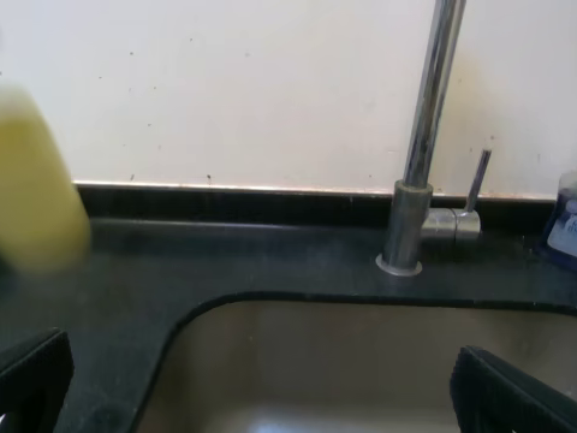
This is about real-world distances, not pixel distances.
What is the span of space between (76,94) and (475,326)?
1.669ft

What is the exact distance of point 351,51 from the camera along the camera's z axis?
43.7 cm

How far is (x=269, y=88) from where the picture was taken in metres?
0.451

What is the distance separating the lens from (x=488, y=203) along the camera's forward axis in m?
0.501

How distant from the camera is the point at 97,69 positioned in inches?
17.34

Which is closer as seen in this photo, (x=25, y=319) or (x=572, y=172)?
(x=25, y=319)

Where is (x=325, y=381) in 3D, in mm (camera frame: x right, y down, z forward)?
(39, 180, 429)

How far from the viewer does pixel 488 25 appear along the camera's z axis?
43.4cm

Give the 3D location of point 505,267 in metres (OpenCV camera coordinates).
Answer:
(0.238, 0.056, 0.448)

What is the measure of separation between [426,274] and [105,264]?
0.349 m

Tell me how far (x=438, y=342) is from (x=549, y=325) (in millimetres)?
106

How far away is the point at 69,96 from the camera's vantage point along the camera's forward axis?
1.486 feet

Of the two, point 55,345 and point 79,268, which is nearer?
point 55,345

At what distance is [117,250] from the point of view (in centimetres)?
44.7

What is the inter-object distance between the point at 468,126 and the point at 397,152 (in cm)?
8.6

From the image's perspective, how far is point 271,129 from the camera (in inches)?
18.55

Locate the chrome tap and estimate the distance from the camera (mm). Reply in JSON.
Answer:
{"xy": [422, 156], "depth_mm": 382}

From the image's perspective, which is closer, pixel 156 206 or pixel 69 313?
pixel 69 313
